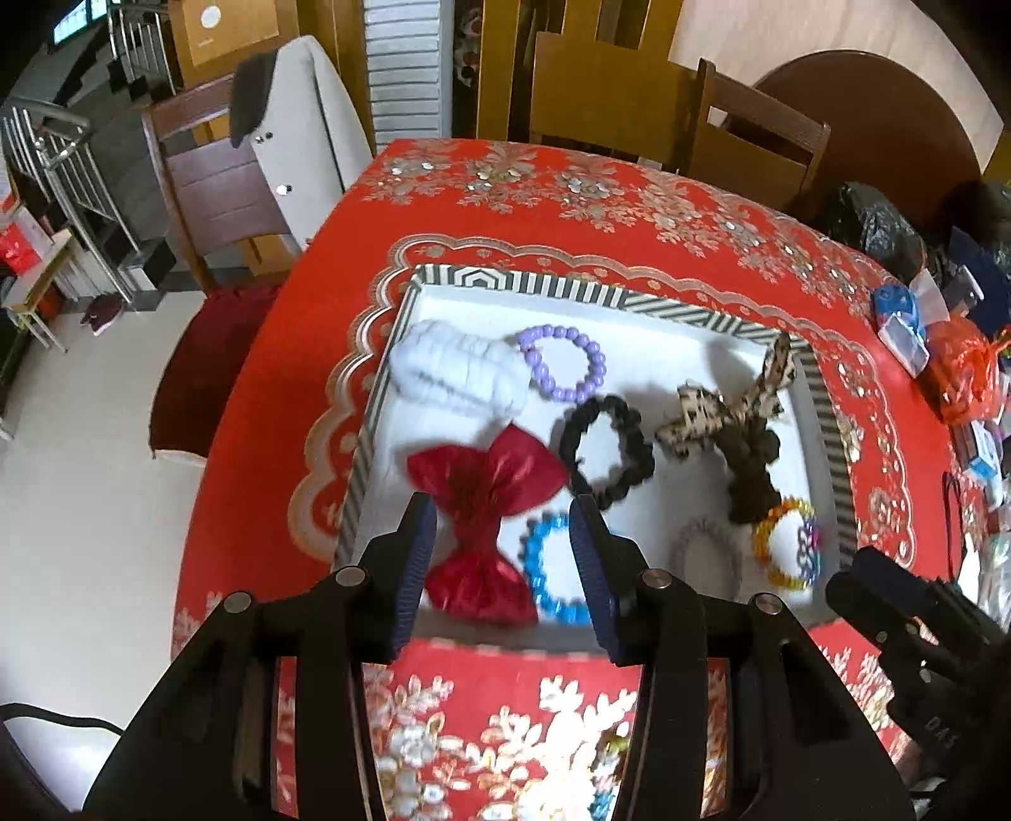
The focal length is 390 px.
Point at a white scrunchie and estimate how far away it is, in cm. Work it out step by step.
Location: (468, 374)
Endpoints: (390, 351), (528, 388)
Apparent span = sqrt((528 - 390)^2 + (388 - 351)^2) = 143 px
Actual span ≈ 8.2 cm
Distance from the camera = focal length * actual span / apparent span = 390 * 8.2 / 143 = 22.4 cm
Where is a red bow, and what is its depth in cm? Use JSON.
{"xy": [475, 485], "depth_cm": 19.8}
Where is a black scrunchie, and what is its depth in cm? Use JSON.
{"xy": [626, 417], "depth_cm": 23.7}
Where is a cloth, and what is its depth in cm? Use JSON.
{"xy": [310, 146], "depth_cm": 52.4}
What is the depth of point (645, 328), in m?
0.278
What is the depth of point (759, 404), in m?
0.236
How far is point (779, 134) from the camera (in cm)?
55.2
